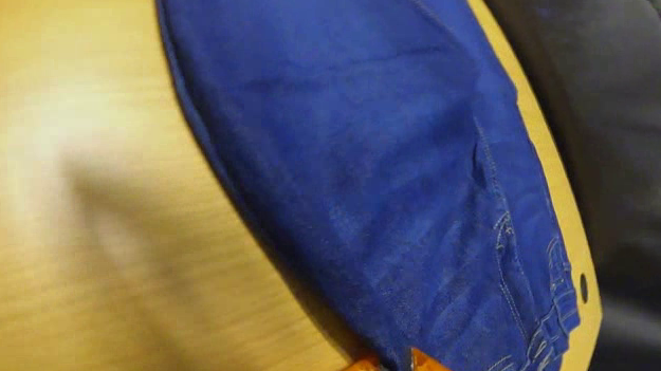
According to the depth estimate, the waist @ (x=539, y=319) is 21.0 cm from the camera.
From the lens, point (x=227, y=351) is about 9.6 cm away.
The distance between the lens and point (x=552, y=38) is 47.9 cm.
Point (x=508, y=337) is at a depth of 17.3 cm.
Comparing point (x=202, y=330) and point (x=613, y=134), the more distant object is point (x=613, y=134).
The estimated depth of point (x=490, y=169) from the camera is 22.7 cm.
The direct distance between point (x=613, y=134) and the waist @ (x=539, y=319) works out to 45.5 cm.
